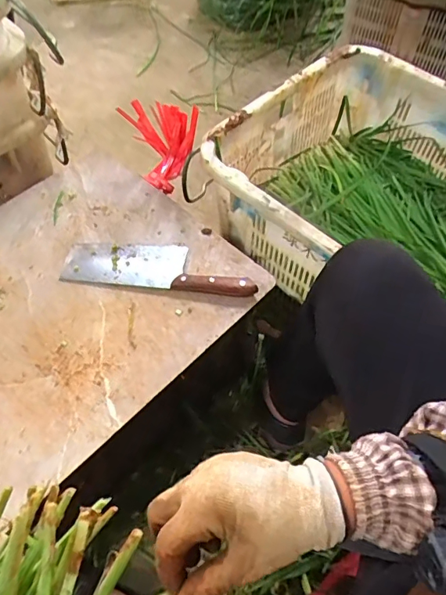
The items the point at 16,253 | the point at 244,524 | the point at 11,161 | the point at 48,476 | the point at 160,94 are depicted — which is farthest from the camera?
the point at 160,94

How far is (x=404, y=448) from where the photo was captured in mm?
320

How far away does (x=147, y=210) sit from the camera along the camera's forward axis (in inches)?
28.86

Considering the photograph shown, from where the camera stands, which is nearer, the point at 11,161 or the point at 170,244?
the point at 170,244

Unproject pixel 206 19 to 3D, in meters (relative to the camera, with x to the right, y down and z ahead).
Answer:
(-0.051, -0.884, 1.462)

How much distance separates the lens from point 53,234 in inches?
27.84

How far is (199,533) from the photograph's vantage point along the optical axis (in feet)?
0.945

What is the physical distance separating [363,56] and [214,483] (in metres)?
0.857

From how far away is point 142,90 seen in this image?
1308 mm

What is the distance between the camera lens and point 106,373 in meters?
0.592

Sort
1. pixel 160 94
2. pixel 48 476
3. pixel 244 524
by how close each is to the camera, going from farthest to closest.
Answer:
pixel 160 94 → pixel 48 476 → pixel 244 524

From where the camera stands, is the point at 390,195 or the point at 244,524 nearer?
the point at 244,524

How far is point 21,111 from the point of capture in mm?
727

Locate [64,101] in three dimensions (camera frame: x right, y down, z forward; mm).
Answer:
(-453, -561, 1315)

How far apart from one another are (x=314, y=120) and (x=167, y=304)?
1.769 feet

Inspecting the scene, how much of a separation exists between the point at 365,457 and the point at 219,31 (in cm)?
146.5

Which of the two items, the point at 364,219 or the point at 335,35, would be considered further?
the point at 335,35

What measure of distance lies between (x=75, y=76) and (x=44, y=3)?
1.545 feet

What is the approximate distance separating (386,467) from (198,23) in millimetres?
1541

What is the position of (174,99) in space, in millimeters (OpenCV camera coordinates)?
(-140, -565, 1315)

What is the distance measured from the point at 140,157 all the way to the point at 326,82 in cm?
52.3

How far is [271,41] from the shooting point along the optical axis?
1408 mm

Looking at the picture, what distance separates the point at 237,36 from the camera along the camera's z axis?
139.1 centimetres
